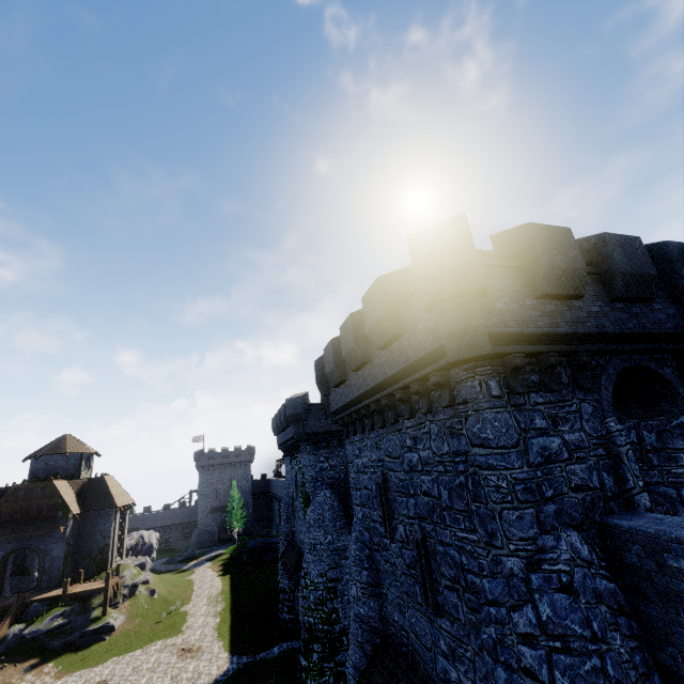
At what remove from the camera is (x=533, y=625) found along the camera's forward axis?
5840 mm

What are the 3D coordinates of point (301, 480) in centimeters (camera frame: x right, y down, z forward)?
(-298, 1029, 2542)

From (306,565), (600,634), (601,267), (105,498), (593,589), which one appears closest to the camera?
(600,634)

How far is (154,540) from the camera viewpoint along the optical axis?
1672 inches

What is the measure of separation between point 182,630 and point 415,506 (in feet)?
102

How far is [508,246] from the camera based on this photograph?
8750 mm

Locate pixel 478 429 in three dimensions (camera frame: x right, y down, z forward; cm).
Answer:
(293, 187, 735)

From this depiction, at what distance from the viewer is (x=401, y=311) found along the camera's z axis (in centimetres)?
952

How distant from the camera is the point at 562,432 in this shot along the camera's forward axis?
754 centimetres

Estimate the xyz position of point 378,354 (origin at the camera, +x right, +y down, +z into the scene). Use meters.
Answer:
(1.18, 0.39, 10.98)

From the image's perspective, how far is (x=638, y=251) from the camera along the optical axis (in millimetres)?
9078

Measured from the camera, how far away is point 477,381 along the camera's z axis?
7.50 m

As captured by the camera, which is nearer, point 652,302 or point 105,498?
point 652,302

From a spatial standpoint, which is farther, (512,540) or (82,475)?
(82,475)

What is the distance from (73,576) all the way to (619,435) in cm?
4562

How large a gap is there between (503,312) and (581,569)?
4.99 metres

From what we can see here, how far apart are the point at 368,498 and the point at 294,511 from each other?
17945 millimetres

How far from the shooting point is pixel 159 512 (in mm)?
65625

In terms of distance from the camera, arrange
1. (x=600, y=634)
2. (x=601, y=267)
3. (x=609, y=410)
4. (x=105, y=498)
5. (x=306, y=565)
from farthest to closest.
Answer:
(x=105, y=498) > (x=306, y=565) > (x=601, y=267) > (x=609, y=410) > (x=600, y=634)

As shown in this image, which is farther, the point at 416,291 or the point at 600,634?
the point at 416,291

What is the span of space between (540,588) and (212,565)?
182 feet

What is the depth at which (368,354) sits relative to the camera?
11680 mm

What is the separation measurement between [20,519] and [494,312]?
1706 inches
